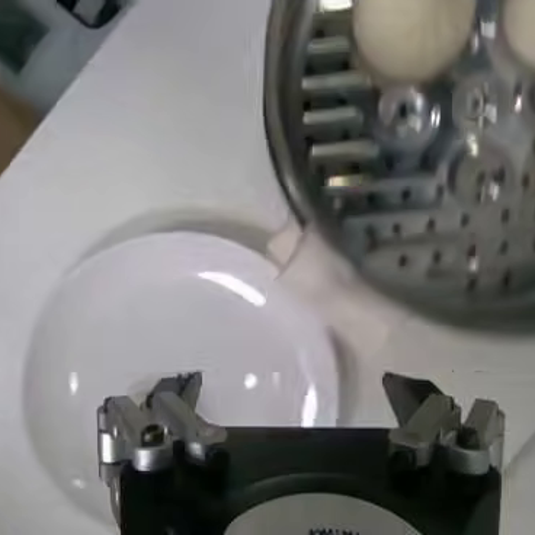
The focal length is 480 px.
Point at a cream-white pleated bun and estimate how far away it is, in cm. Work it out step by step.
Position in the image: (413, 34)
Endpoints: (356, 41), (467, 41)
Size in pixels = 467 - 356 = 111 px
Physical size ≈ 6.9 cm
Depth = focal length * physical size / size in pixels = 480 * 6.9 / 111 = 29.8 cm
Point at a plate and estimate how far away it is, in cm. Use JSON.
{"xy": [173, 306], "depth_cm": 47.8}
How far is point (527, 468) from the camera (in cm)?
49.3
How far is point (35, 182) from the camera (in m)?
0.470
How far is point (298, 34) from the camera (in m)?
0.317
